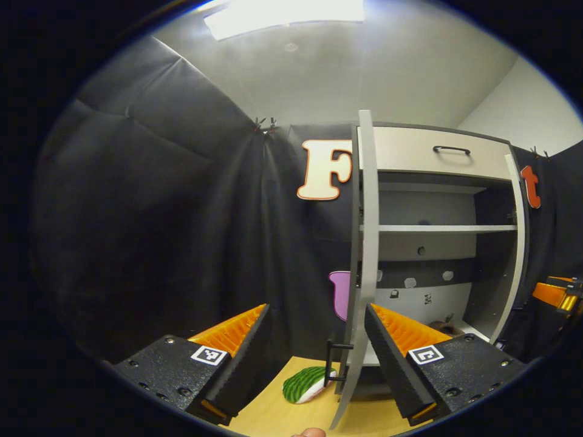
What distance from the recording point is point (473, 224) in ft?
1.657

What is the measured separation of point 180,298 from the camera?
1.330ft

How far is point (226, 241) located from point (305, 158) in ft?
1.750

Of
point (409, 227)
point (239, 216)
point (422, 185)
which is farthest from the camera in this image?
point (239, 216)

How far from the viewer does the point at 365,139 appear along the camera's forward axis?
19.6 cm

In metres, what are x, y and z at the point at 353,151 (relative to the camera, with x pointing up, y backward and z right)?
(0.198, -0.457, 0.156)

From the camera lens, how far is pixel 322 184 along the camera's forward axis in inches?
31.65

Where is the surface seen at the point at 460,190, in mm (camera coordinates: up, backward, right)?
(113, -475, 568)

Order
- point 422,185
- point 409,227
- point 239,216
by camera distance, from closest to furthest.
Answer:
point 409,227, point 422,185, point 239,216

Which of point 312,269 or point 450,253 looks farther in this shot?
point 312,269

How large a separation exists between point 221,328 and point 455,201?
0.797 m

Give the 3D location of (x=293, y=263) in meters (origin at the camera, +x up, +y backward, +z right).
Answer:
(-0.224, -0.842, 0.003)

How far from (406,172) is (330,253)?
50.7cm

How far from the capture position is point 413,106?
59.27 inches

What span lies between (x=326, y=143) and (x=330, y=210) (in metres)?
0.348

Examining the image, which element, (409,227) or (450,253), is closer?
(409,227)

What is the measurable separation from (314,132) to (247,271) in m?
0.767

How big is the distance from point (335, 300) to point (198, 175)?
29.80 inches

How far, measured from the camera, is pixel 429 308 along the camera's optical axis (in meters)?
0.534

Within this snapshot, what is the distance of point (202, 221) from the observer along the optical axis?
526mm

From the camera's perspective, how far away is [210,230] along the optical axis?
55.3 centimetres

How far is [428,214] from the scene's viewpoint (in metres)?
0.579

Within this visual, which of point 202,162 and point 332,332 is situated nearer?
point 202,162
